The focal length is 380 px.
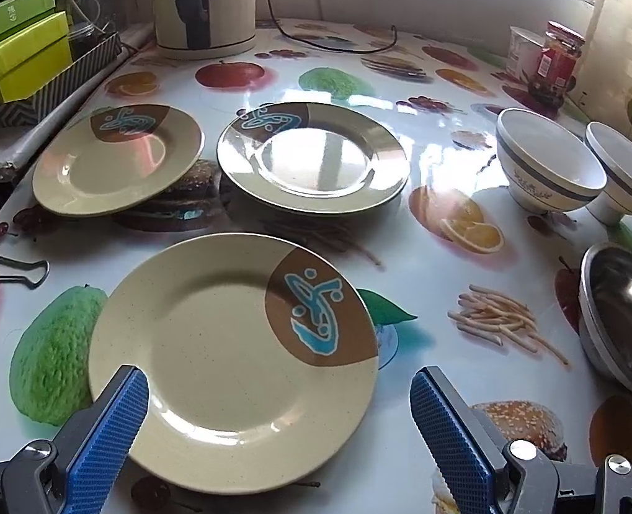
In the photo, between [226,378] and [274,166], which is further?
[274,166]

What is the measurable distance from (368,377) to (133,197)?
19.2 cm

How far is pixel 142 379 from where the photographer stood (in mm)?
102

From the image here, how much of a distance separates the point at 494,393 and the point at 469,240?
11.8 cm

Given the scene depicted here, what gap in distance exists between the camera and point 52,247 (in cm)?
22.3

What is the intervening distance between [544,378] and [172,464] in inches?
8.49

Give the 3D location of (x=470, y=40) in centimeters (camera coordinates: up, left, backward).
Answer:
(43.6, -32.3, -63.7)

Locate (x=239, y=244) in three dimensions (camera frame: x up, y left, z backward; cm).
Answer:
(0.7, 4.6, -22.6)

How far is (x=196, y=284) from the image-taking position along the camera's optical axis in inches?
8.38

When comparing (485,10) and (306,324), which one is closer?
(306,324)

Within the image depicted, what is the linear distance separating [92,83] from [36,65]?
92 mm

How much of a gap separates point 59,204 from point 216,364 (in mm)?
170

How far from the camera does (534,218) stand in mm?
298

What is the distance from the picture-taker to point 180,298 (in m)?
0.206

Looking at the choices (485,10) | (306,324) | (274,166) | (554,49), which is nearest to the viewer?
(306,324)

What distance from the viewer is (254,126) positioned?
306mm

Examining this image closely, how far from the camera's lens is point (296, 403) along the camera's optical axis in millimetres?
176

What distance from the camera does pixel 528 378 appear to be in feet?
0.653

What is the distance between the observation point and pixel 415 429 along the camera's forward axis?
0.176 metres

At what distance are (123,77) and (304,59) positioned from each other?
0.779 ft

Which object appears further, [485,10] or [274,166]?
[485,10]

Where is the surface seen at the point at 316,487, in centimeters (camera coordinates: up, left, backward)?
(-10.6, -0.2, -15.3)

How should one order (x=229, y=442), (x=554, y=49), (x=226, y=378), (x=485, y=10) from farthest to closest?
(x=485, y=10), (x=554, y=49), (x=226, y=378), (x=229, y=442)
